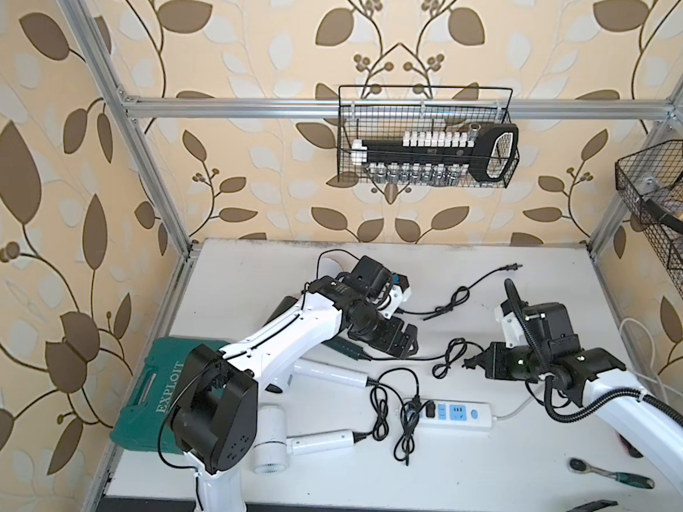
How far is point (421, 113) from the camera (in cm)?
92.5
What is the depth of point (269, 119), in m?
0.975
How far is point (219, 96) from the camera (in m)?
0.943
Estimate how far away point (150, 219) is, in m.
1.126
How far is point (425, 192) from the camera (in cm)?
113.0
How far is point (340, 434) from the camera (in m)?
0.860
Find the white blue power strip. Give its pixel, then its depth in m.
(460, 414), 0.887 m
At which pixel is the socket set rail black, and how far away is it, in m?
(487, 150), 0.852 m
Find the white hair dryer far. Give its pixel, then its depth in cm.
(461, 295), 111.2 cm
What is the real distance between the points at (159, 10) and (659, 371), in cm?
130.5
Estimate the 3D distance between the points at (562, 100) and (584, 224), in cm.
40.5
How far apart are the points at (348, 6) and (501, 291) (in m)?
0.731
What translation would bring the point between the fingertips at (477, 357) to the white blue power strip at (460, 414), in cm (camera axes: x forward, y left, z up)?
2.9, 2.7, -12.2
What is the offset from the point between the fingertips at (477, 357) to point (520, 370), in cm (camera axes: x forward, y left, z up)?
-13.6, -3.4, 0.1
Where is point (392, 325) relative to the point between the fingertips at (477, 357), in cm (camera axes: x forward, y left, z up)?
-7.8, 17.5, 7.2
